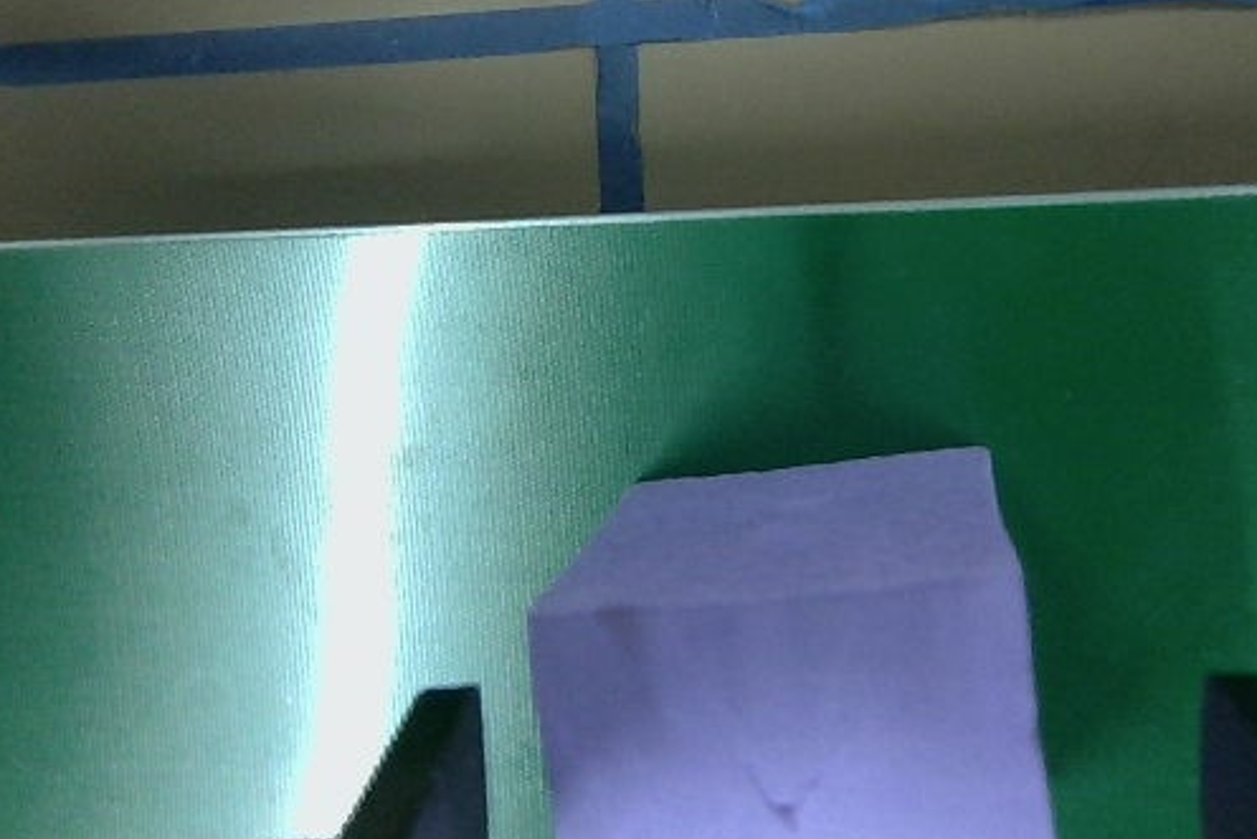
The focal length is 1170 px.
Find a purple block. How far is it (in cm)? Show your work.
Position in the image: (784, 685)
Edges: (540, 720), (1029, 666)
Size in the image = √((1029 − 540)² + (720 − 666)²) = 492 px
True size ≈ 6.1 cm
Distance = focal length × true size / size in the image = 1170 × 6.1 / 492 = 14.5 cm
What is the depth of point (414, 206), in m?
0.270
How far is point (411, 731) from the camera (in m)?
0.131
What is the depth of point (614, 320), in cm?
19.5
